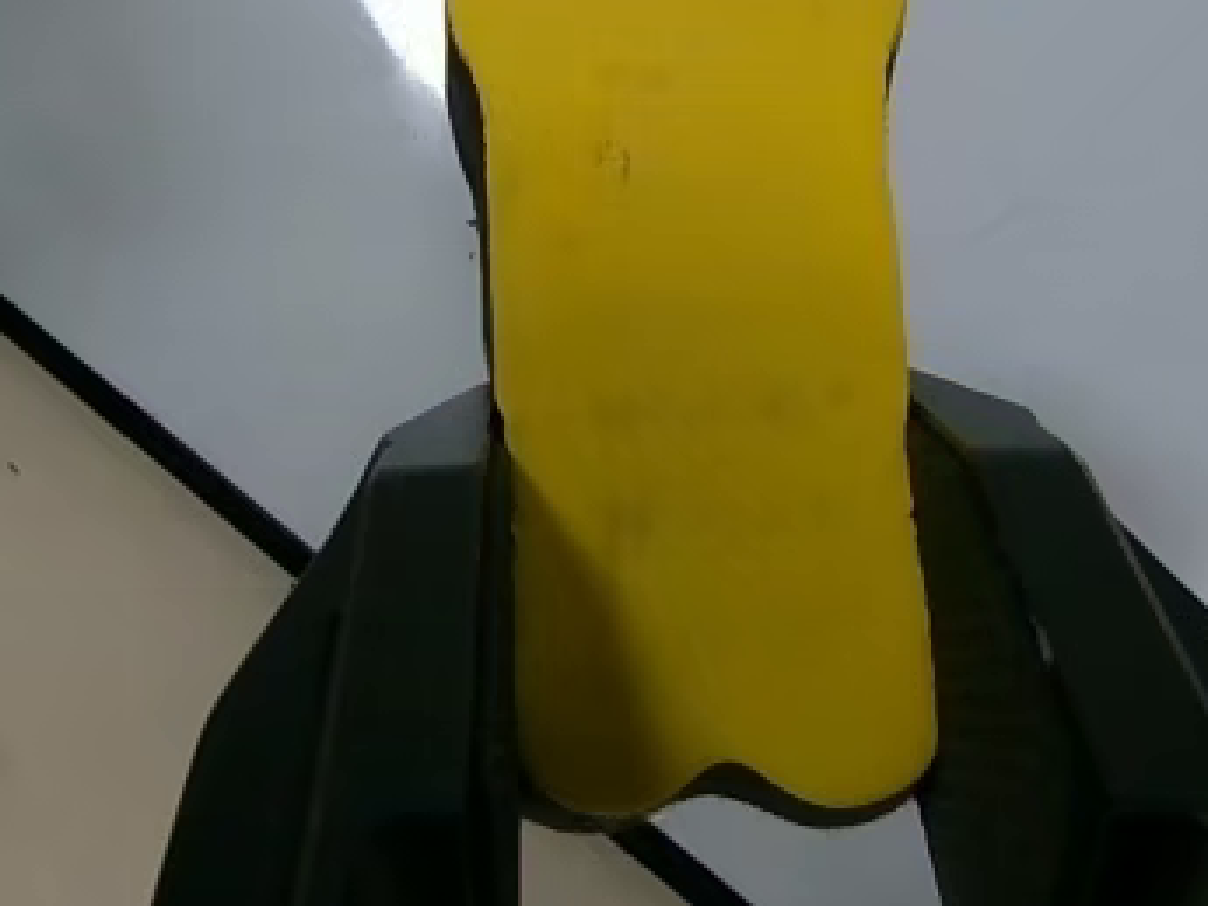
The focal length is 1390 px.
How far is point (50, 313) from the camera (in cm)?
21.0
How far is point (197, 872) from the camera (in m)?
0.061
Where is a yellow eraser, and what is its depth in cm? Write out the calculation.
Location: (681, 64)
Edge pixels: (494, 359), (903, 343)
Size in pixels = sqrt((903 - 494)**2 + (359 - 343)**2) = 409 px
Real size ~ 2.5 cm
Depth = focal length * real size / size in pixels = 1390 * 2.5 / 409 = 8.5 cm
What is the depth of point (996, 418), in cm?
8.5
